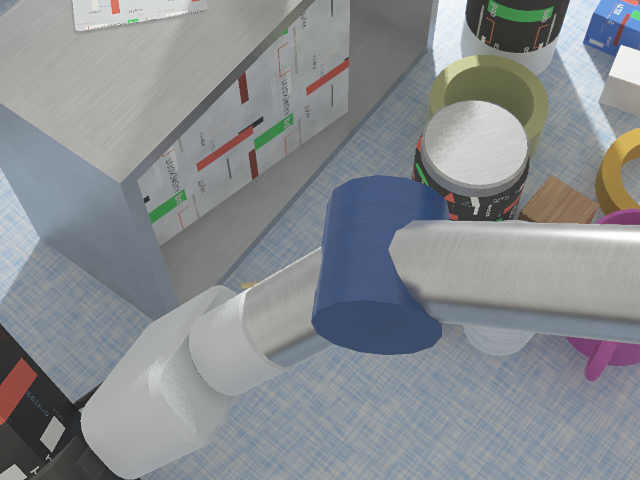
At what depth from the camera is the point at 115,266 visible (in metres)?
0.693

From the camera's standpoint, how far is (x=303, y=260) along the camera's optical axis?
0.452 meters

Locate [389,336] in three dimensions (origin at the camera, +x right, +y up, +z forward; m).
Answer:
(0.032, -0.045, 0.434)

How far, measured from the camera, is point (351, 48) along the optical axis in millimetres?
866

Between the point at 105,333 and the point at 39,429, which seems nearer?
the point at 39,429

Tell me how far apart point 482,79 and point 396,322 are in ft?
1.495

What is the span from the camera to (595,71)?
0.864m

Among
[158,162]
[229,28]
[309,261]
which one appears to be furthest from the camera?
[158,162]

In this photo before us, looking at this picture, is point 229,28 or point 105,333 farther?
point 105,333

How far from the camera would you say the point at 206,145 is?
27.92 inches

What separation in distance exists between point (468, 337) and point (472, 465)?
10.0 cm

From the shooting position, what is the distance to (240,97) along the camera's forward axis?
0.696m

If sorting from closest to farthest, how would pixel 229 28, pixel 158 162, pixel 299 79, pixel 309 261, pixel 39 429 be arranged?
1. pixel 309 261
2. pixel 39 429
3. pixel 229 28
4. pixel 158 162
5. pixel 299 79

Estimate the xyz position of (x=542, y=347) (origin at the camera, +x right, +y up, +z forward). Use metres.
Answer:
(0.174, -0.084, 0.730)

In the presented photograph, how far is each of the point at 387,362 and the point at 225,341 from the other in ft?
0.924

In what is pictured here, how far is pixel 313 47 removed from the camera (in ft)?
2.356

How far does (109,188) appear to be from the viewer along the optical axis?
562mm

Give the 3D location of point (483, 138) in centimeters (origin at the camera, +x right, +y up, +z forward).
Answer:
(11.5, 7.2, 65.7)

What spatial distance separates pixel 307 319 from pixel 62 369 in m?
0.350

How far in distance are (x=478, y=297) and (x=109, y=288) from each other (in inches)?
17.44

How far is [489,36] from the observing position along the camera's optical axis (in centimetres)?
81.9

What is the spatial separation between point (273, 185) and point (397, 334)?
0.381m

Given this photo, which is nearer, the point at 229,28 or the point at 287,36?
the point at 229,28
